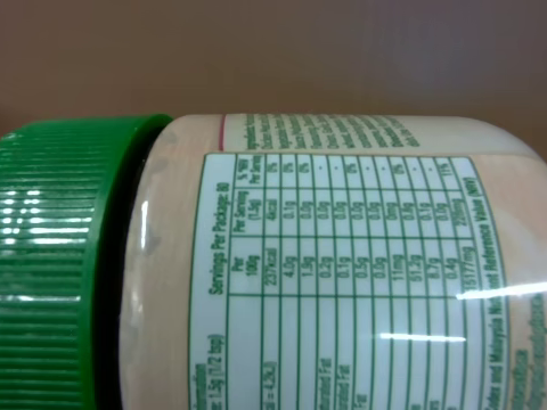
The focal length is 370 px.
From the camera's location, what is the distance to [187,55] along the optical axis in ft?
0.822

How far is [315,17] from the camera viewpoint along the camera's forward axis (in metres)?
0.205

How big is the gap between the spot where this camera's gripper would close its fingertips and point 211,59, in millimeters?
206

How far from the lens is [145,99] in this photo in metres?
0.297

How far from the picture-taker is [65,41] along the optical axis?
27.3cm

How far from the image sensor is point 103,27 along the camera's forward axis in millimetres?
253

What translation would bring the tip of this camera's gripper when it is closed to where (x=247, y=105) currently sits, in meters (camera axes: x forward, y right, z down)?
(0.175, -0.019, -0.107)

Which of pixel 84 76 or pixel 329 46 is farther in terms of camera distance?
pixel 84 76

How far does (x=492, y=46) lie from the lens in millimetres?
188

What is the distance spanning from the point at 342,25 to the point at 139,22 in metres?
0.133

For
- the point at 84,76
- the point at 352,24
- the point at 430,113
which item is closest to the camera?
the point at 352,24

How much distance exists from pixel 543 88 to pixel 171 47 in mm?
225

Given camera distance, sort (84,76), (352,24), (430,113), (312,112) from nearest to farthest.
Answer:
(352,24), (430,113), (312,112), (84,76)

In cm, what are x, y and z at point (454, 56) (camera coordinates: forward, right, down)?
(19.8, 9.8, -8.1)

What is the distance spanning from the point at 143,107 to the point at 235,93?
0.296ft

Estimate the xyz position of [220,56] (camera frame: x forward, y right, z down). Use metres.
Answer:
(0.244, -0.035, -0.098)

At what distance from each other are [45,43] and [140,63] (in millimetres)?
82

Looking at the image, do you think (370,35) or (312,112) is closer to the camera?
(370,35)

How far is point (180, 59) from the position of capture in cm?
25.5

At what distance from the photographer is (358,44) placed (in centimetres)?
21.0

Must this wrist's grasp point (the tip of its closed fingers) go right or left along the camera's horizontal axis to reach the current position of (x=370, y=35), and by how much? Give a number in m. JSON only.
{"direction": "right", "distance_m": 0.054}

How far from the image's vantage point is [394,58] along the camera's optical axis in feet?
0.686

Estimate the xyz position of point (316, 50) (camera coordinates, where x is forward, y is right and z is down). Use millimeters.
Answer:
(220, 26, -92)

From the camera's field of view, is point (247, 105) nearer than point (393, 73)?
No

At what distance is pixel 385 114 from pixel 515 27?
8.1 cm

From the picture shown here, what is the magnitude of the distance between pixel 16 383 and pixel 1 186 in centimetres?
3.3
